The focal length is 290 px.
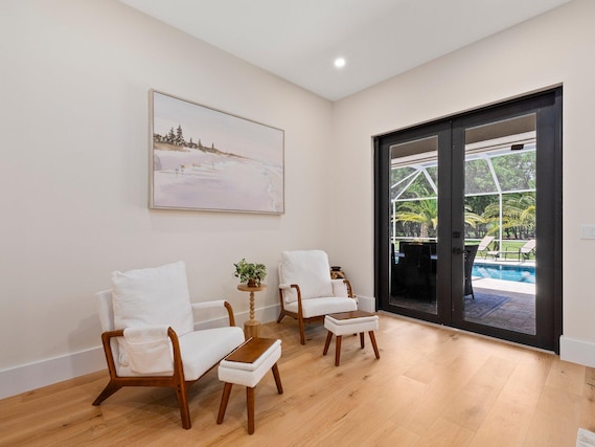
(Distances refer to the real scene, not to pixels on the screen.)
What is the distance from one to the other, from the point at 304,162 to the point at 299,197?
511mm

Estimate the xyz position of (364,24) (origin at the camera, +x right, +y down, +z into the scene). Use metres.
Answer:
(0.66, -1.96, 2.95)

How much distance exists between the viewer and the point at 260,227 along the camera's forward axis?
12.0 ft

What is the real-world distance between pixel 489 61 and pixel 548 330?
2.76 meters

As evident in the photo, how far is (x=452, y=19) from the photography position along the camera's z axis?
114 inches

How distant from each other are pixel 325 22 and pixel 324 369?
3226 millimetres

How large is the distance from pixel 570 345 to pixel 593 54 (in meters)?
2.52

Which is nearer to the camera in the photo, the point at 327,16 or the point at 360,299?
the point at 327,16

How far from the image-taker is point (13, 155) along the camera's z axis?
2.06 metres

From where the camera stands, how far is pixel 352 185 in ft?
14.3

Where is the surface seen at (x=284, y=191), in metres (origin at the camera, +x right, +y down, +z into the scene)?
(-0.17, -0.43, 3.93)

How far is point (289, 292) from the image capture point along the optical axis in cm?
345

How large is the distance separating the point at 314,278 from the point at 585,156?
277 cm

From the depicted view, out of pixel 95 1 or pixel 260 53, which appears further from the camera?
pixel 260 53

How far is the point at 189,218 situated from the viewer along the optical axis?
301cm

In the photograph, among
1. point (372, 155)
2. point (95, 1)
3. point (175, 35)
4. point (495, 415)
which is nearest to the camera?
point (495, 415)

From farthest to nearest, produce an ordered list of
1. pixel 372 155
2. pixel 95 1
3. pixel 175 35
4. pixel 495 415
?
pixel 372 155 → pixel 175 35 → pixel 95 1 → pixel 495 415

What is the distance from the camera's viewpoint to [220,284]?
127 inches

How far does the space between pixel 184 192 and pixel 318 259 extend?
1.80 metres

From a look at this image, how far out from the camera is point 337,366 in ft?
8.40

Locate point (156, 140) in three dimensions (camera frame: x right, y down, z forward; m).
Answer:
(-1.33, -0.78, 2.72)

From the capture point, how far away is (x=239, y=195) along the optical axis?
337 centimetres

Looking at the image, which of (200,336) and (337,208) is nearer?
(200,336)
